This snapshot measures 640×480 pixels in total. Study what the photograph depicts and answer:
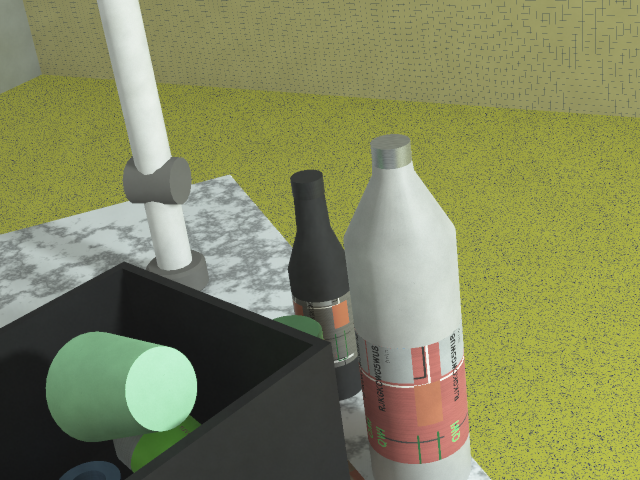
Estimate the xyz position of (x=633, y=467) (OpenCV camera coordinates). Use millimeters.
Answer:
(611, 444, 1948)

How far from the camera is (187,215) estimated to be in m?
1.421

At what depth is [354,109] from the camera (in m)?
3.939

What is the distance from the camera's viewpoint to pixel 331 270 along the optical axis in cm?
92.6

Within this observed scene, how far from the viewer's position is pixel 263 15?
4110 millimetres

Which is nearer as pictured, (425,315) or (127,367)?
(127,367)

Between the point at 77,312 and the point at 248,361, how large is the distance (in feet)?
0.557

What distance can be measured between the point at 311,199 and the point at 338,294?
9.7 centimetres

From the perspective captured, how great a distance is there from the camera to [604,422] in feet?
6.818

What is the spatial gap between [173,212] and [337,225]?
1.887 metres

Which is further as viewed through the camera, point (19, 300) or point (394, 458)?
point (19, 300)

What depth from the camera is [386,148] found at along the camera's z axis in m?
0.735

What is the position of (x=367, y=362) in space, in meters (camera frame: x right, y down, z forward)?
(0.038, 0.099, 0.806)

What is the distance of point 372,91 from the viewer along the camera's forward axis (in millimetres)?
4014

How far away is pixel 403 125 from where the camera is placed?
12.208ft

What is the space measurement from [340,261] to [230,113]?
3.212 meters

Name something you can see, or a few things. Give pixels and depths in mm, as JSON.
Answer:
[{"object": "cup", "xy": [118, 387], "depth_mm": 710}]

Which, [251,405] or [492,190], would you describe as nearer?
[251,405]
